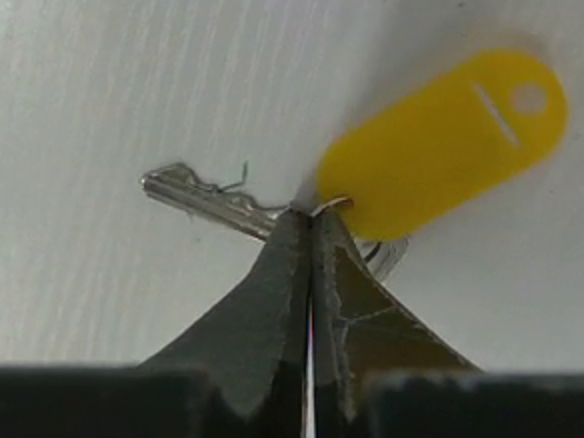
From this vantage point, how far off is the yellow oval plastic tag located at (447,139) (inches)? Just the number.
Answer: 5.6
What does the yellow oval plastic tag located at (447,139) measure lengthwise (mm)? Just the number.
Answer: 45
